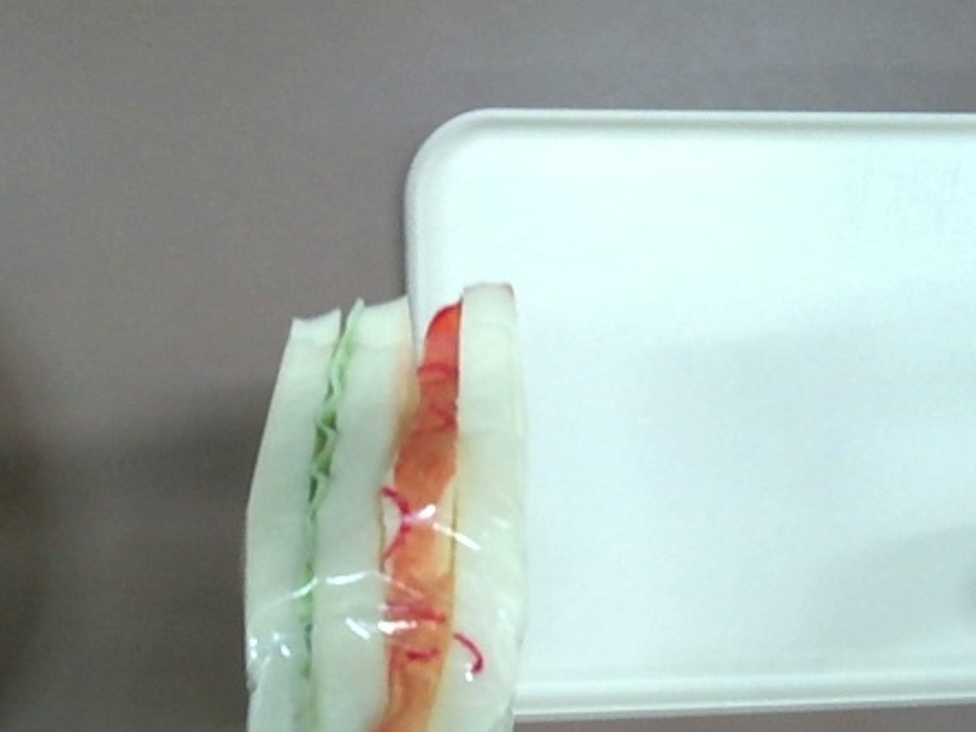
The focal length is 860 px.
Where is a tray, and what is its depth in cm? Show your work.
Pixel: (834, 344)
Endpoints: (794, 115), (794, 706)
Span in the image = 706 - 115 = 591 px
Physical span ≈ 26.8 cm
Distance from the camera = focal length * physical span / span in the image = 860 * 26.8 / 591 = 39.0 cm
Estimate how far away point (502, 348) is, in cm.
16.1
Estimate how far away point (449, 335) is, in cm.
16.4
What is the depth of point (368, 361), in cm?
15.9
